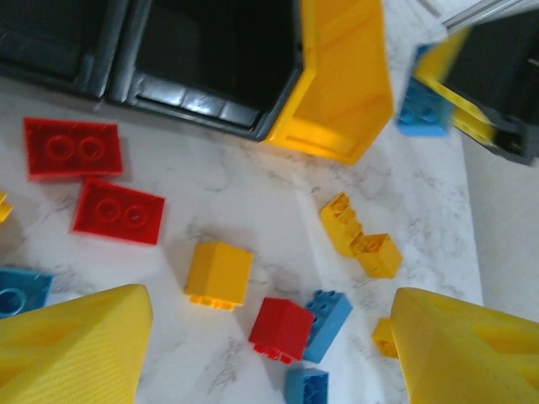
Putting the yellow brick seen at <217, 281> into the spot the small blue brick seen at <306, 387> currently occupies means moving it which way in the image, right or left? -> right
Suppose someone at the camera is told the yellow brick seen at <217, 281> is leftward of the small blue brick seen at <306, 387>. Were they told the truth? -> yes
